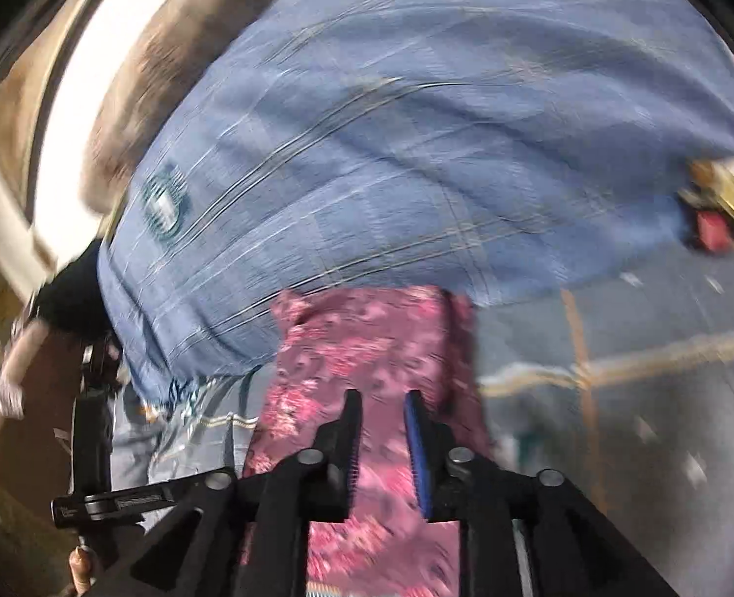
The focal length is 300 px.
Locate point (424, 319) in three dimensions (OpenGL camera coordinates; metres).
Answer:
(0.051, -0.018, -0.262)

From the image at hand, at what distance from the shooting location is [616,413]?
12.4 cm

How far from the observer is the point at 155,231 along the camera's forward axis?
42.7 centimetres

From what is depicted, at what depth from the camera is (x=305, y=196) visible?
0.318 m

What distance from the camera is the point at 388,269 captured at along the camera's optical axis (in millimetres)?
316

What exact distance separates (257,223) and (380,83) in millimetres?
222

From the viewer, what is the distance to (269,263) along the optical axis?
1.207 ft

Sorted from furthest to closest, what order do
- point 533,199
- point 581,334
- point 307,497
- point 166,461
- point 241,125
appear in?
point 166,461 > point 241,125 > point 533,199 > point 581,334 > point 307,497

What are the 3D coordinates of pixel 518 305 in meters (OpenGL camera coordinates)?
(0.135, -0.005, -0.246)

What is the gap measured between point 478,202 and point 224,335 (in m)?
0.410

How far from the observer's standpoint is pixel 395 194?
27.6cm

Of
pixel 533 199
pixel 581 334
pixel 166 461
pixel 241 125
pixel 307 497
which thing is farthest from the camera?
pixel 166 461

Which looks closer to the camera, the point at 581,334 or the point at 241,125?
the point at 581,334

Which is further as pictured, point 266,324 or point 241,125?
point 266,324

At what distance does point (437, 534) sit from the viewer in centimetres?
12.9

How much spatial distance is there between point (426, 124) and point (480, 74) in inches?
2.82

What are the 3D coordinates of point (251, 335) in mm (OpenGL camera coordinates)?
(-173, -53, -426)

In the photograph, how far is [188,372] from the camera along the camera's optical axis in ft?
1.748

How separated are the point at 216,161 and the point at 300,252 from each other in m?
0.179

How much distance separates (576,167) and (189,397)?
70.9 cm

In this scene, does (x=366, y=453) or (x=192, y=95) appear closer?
(x=366, y=453)

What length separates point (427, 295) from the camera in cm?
28.3

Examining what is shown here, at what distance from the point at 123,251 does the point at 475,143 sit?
666mm
